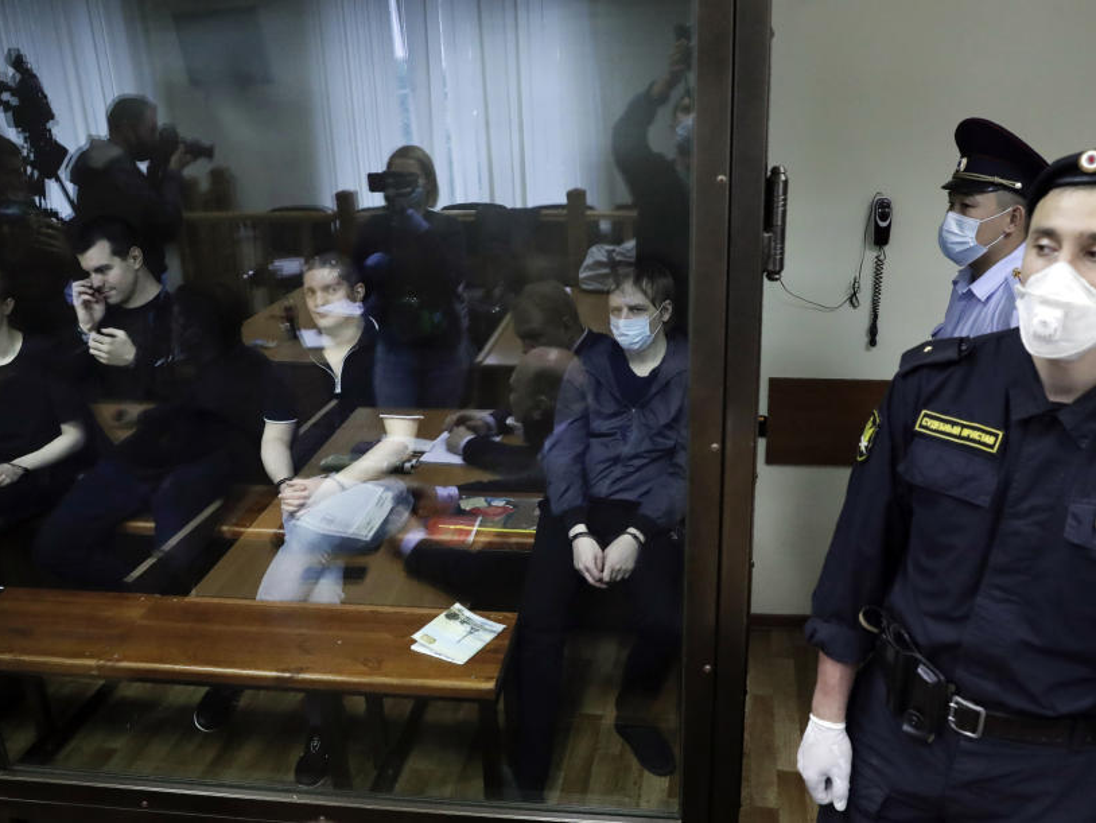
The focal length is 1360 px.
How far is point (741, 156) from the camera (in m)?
2.57
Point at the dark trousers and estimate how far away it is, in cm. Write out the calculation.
Pixel: (558, 613)
Edges: (520, 785), (633, 511)
Span in the image = √((633 − 520)² + (785 − 511)²) = 296 px
Physical span ≈ 66.9 cm
Distance = focal length × physical span ÷ span in the image = 1360 × 66.9 ÷ 296 = 307.4 cm
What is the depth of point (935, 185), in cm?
403.6
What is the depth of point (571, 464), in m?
2.95
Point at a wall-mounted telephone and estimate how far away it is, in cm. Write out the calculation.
Pixel: (878, 266)
Edges: (871, 348), (882, 194)
Span in the image = √((882 − 871)² + (348 − 194)²) = 154 px
Physical span ≈ 45.9 cm
Distance = focal length × physical span ÷ span in the image = 1360 × 45.9 ÷ 154 = 405.4 cm
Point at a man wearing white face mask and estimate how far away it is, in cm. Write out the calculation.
Pixel: (610, 520)
Edges: (537, 795), (646, 266)
Span in the image = √((646 − 537)² + (795 − 266)²) = 540 px
Physical span ≈ 117.1 cm
Distance = focal length × physical span ÷ span in the image = 1360 × 117.1 ÷ 540 = 294.9 cm
